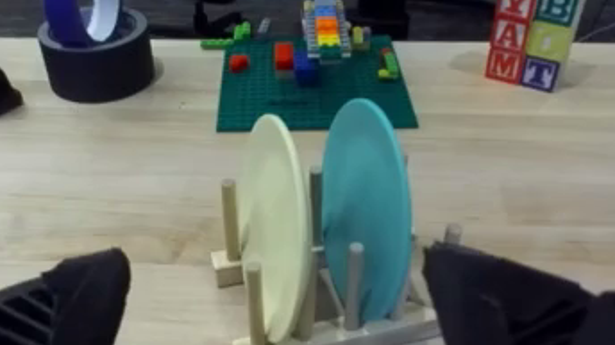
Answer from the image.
Prompt: Tell me how far into the scene point (592, 235) sits, measured from the camera.
[A] 42.7 cm [B] 16.0 cm [C] 69.8 cm [D] 26.2 cm
Response: [A]

Prompt: Measure how much further back point (102, 4) is relative to point (247, 333).
[A] 34.4 cm [B] 14.4 cm [C] 53.3 cm [D] 22.3 cm
Response: [D]

Prompt: Is the camera more than 60 cm away from the pale wooden dish rack seen at (329, 328)?
[A] No [B] Yes
Response: [A]

Prompt: Depth estimate for point (140, 122), please.
[A] 148.3 cm [B] 52.9 cm [C] 88.6 cm
Response: [B]

Prompt: If I'm looking through this camera, how far away is point (170, 324)?
[A] 13.3 cm [B] 59.4 cm [C] 36.0 cm [D] 21.9 cm
Response: [C]

Prompt: ok so point (397, 156) and point (65, 140), which one is further away from the camera in this shot
[A] point (65, 140) [B] point (397, 156)
Response: [A]

Prompt: Can you measure point (592, 235) to the pale wooden dish rack seen at (329, 328)?
[A] 11.2 cm [B] 19.5 cm
Response: [B]

